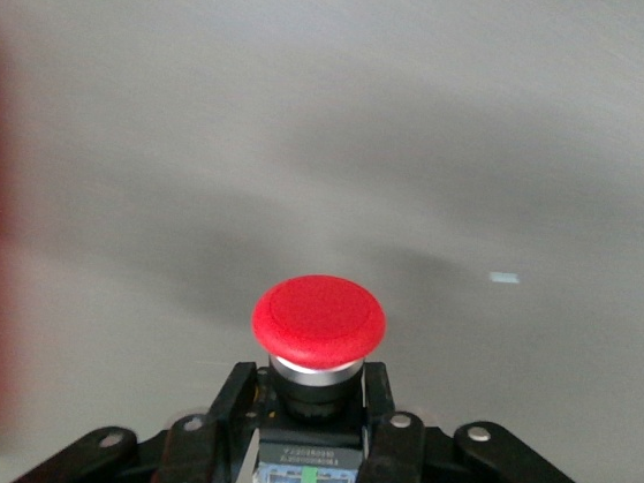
Which object has the greater depth, the red-capped button at (318, 323) or pixel (39, 256)?

Pixel (39, 256).

How distant is the red-capped button at (318, 323) from pixel (39, 256)? Roughly is fine.

8 inches.

Which is closer: pixel (633, 389), pixel (280, 103)?

Pixel (280, 103).

Using depth, how far is pixel (490, 287) from pixel (280, 103)? Roughly is fine.

5 inches.

Can you tell how far pixel (133, 209) is from the camera? Roughly is fine.

9 inches.

Looking at this photo, what's the depth of pixel (490, 287)? Roughly is fine.

9 inches.

What is the true 3D distance from pixel (633, 389) to pixel (133, 209)? Roughly is fine.

11 inches.

how far away is pixel (39, 276) from the camera in this shot
Roughly is fine.

10 inches.

